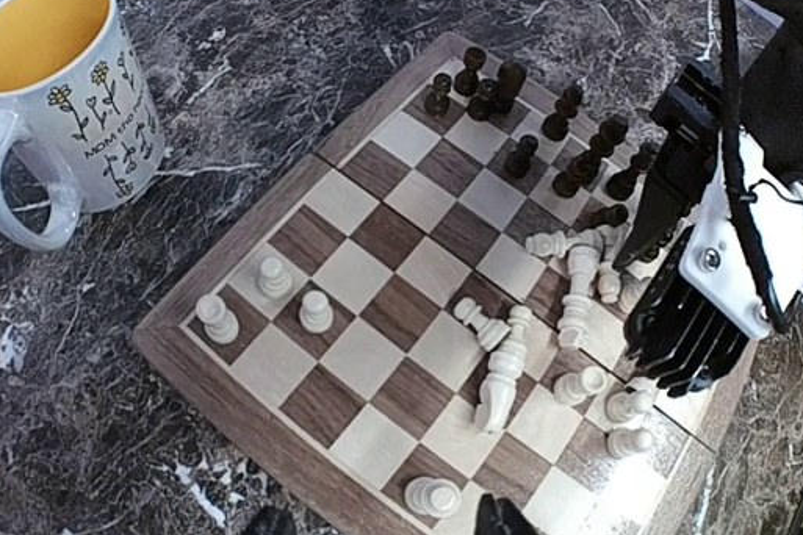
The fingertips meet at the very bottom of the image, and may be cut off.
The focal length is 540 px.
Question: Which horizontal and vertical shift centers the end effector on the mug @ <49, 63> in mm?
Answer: left: 190; up: 76

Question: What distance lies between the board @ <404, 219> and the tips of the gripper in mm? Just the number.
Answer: 205

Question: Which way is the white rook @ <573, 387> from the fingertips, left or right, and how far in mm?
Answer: right: 91

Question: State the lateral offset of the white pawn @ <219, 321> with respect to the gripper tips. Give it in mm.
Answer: left: 72

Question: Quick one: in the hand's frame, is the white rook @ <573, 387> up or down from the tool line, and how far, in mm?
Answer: down: 73

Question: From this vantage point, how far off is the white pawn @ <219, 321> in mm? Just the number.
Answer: 232

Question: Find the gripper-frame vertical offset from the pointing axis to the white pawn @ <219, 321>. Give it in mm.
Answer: down: 40

